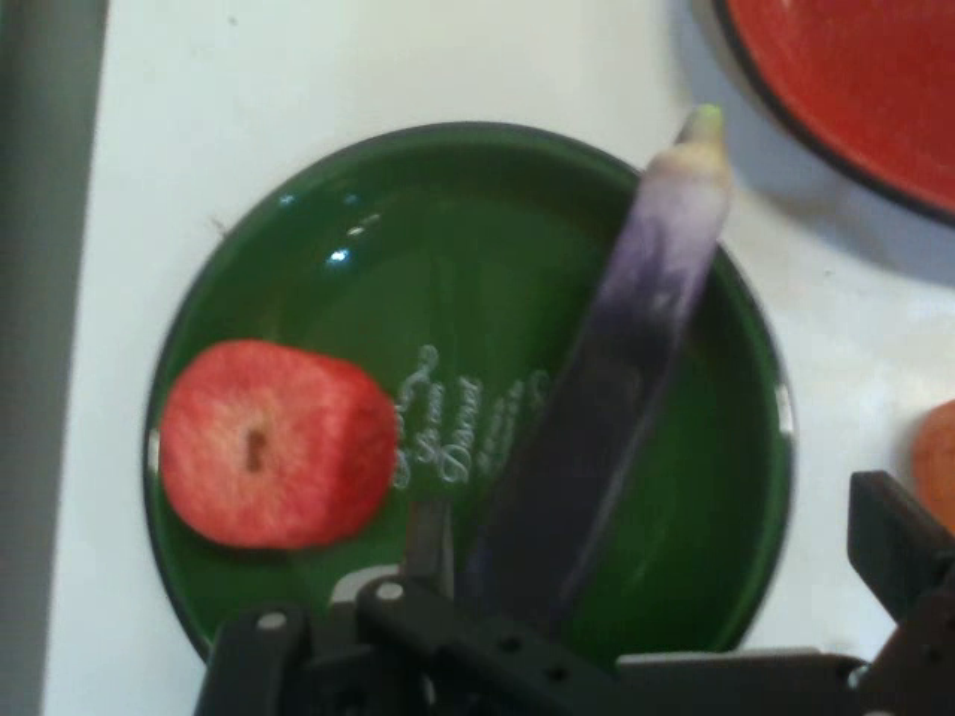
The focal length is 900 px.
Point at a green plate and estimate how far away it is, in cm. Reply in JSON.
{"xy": [448, 255], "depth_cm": 33.7}
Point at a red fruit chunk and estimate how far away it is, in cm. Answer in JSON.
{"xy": [275, 442], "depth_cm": 27.6}
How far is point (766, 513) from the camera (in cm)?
27.4
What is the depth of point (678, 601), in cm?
29.6
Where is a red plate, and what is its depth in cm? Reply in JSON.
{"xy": [851, 73], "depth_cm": 32.2}
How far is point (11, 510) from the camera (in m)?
0.359
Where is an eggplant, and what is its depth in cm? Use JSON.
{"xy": [625, 372], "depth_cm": 26.8}
